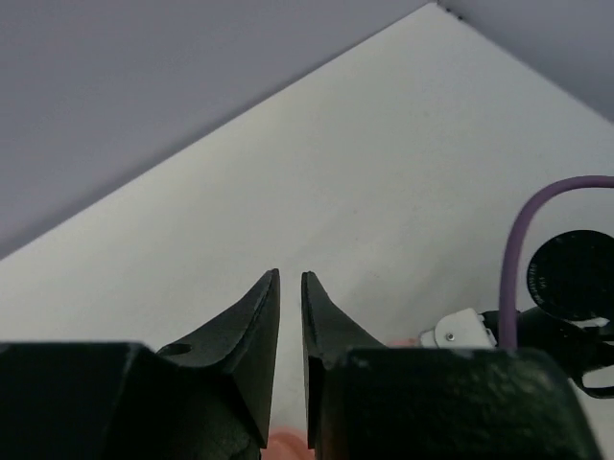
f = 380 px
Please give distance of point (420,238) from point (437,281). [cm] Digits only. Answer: 6.0
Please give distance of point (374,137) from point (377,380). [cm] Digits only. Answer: 55.8
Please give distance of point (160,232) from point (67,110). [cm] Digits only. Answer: 15.9
